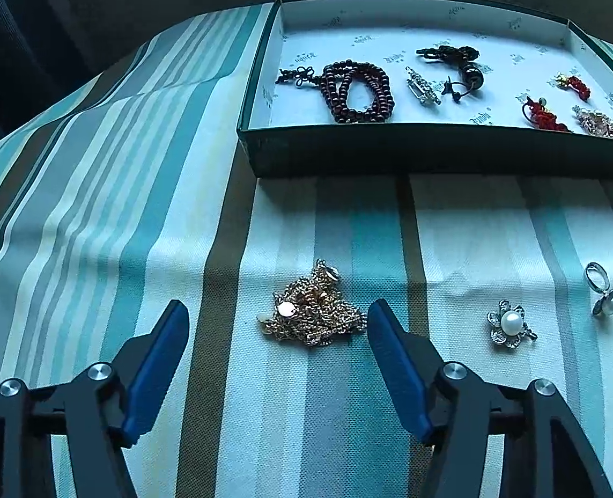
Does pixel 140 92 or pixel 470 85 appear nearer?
pixel 470 85

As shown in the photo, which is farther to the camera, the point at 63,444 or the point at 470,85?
the point at 470,85

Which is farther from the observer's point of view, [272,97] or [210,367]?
[272,97]

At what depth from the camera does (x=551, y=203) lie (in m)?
0.151

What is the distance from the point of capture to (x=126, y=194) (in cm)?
18.8

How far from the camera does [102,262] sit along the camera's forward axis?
161mm

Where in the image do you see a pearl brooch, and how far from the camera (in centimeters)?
(511,323), 11.8 centimeters

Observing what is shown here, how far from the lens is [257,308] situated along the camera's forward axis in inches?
5.62

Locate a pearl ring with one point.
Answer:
(604,290)

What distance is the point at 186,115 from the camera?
0.731ft

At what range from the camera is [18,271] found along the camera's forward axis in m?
0.165

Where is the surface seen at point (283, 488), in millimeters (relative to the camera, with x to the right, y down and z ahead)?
(-6, 93, 103)

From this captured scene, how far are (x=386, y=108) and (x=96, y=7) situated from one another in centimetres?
77.9

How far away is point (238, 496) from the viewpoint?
10.2 centimetres

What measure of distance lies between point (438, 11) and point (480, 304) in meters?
0.288

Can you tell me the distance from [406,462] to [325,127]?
0.480 feet

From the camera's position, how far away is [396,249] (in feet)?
0.491

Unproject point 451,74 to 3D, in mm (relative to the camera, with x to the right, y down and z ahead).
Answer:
(117, -132, 214)

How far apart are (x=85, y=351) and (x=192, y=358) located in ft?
0.208
